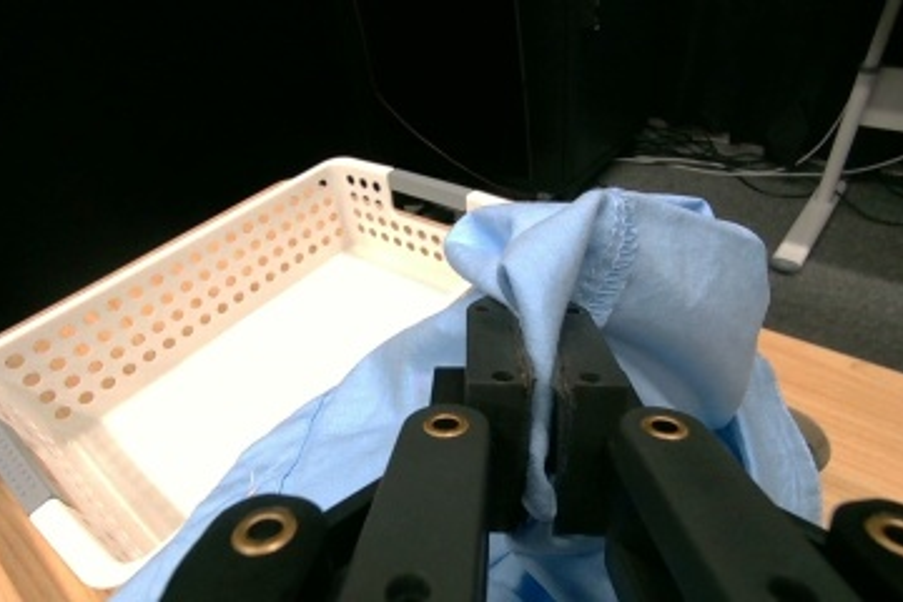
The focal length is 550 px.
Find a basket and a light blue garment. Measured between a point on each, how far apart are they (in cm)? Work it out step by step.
Basket: pixel (121, 395), depth ~ 36.9 cm
Light blue garment: pixel (630, 254), depth ~ 11.1 cm
Offset across the image ~ 28.1 cm
Depth offset = 36.9 - 11.1 = 25.8 cm
Distance = sqrt(offset across the image**2 + depth offset**2) = sqrt(28.1**2 + 25.8**2) = 38.1 cm
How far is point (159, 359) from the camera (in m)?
0.384
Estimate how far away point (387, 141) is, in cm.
152.5
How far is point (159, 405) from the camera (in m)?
0.369
